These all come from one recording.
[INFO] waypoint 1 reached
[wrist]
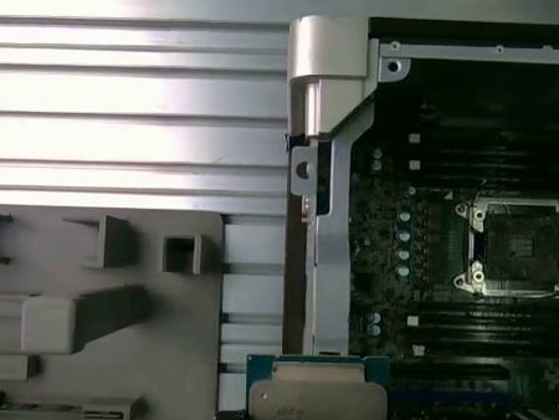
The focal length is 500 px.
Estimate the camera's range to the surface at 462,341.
14.4 in
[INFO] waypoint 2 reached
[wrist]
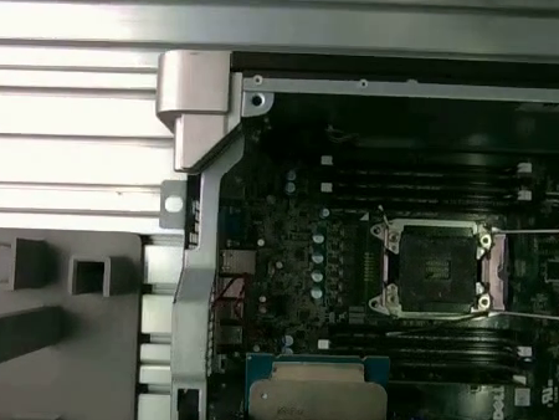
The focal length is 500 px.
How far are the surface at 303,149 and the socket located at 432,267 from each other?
5.2 in
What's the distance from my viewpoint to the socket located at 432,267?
14.6 in
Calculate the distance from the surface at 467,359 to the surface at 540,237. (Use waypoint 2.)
4.3 in
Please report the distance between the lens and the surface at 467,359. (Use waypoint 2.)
14.3 in
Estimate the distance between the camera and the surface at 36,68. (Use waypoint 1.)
16.4 in
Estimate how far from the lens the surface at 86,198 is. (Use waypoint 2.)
15.9 in
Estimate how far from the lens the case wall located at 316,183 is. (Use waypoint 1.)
9.7 in
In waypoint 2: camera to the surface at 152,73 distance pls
16.3 in
